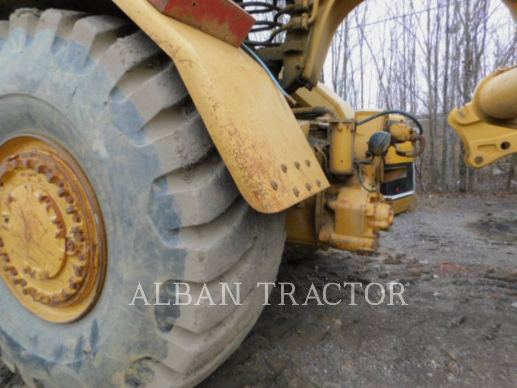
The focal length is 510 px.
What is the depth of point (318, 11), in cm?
312.3
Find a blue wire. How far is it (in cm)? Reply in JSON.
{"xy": [265, 69], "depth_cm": 257.4}
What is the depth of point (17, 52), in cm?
232.1
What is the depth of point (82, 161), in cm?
223.3
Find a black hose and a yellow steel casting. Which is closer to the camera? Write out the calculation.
Black hose: at (394, 112), depth ≈ 342.4 cm
Yellow steel casting: at (354, 217), depth ≈ 302.3 cm
Compare the depths: 302.3 < 342.4
Answer: yellow steel casting
